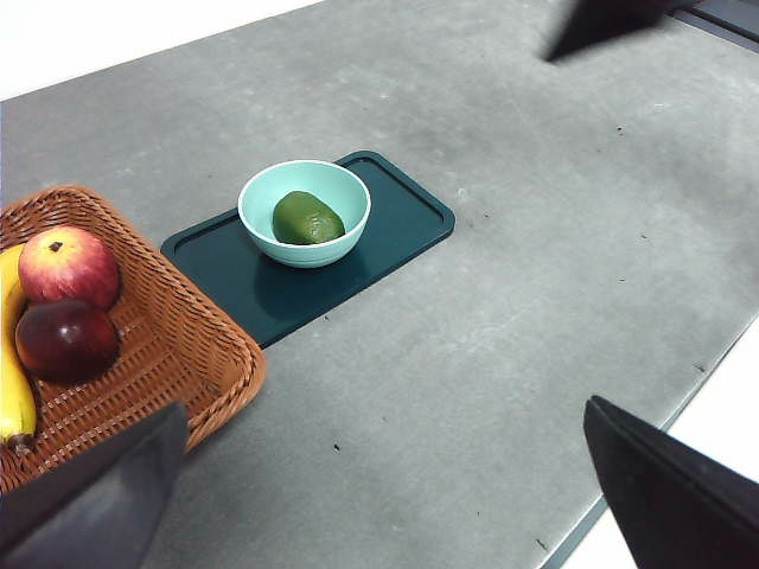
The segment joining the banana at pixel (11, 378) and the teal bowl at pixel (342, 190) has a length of 30.5 cm.
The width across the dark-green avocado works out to 6.3 cm.
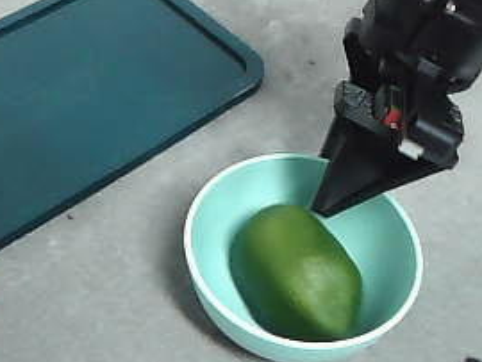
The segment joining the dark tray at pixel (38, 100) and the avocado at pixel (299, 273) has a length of 21.6 cm.
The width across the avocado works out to 5.4 cm.
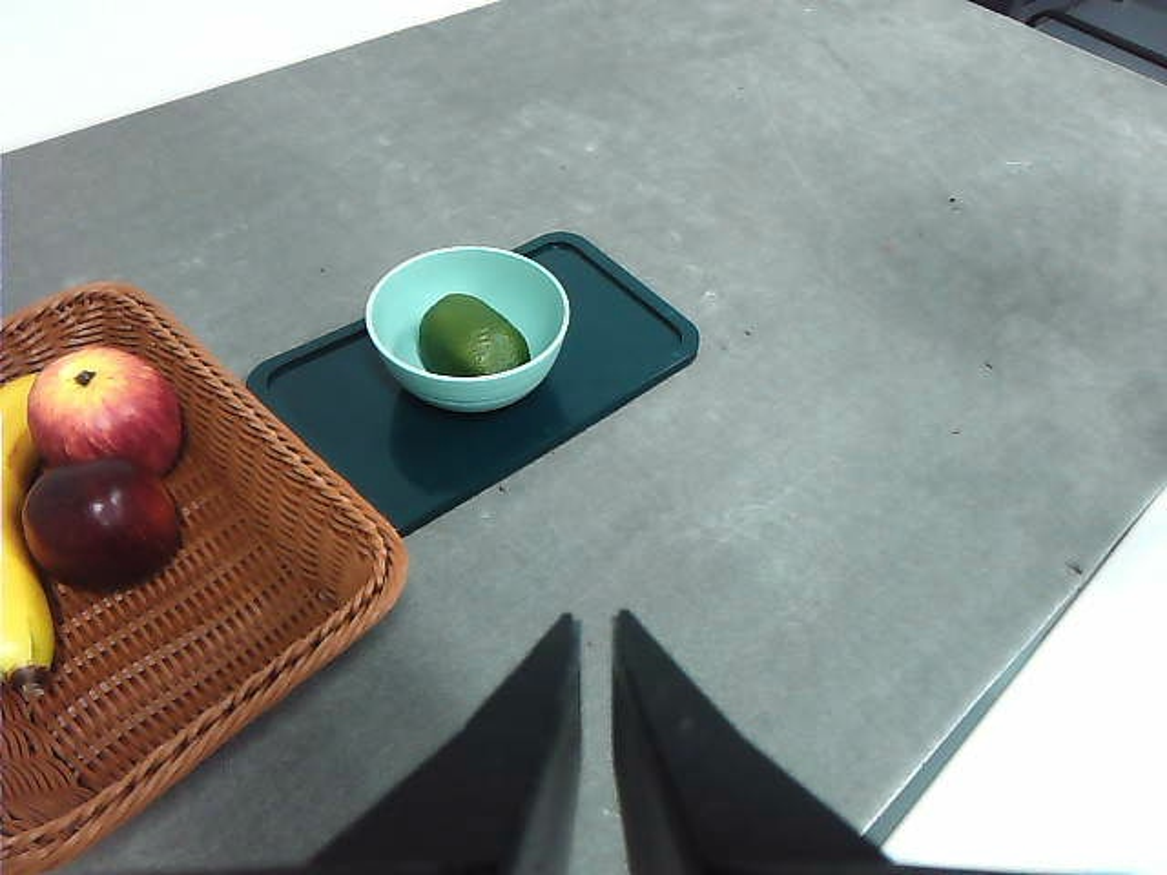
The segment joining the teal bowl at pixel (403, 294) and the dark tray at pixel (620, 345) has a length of 14.5 cm.
